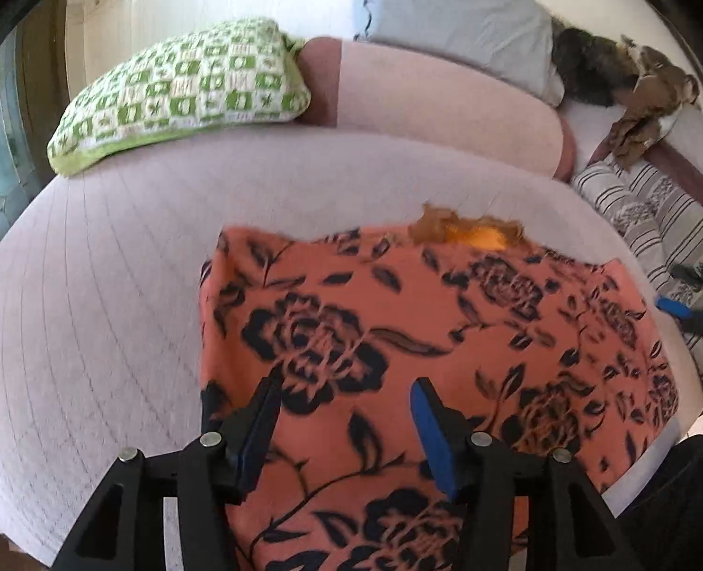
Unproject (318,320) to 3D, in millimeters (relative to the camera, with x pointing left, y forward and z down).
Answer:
(20, 174, 21)

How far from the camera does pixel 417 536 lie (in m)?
0.095

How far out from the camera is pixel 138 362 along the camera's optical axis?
15.1 centimetres

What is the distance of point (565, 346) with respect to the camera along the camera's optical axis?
0.600ft

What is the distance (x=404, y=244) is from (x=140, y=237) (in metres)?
0.258

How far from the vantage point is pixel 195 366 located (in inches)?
6.26

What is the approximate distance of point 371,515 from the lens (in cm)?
10.0

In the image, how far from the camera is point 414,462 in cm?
12.0

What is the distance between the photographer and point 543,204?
459 mm

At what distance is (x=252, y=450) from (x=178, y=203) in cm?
30.2

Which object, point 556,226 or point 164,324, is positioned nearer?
point 164,324

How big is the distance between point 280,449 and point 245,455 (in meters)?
0.060

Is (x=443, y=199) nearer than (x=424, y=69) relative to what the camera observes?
Yes

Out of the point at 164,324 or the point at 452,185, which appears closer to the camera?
the point at 164,324

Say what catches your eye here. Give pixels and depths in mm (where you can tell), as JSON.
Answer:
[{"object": "pink backrest", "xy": [439, 107], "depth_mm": 544}, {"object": "grey pillow", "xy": [463, 26]}, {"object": "striped cushion", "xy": [652, 219]}, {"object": "green-and-white checked pillow", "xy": [179, 92], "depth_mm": 334}, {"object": "pale quilted seat cushion", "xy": [84, 291]}]

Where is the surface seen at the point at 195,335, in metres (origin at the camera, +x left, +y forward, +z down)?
(0.105, 0.174, 0.032)

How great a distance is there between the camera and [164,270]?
0.209 meters

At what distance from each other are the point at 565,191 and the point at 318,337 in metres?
0.777
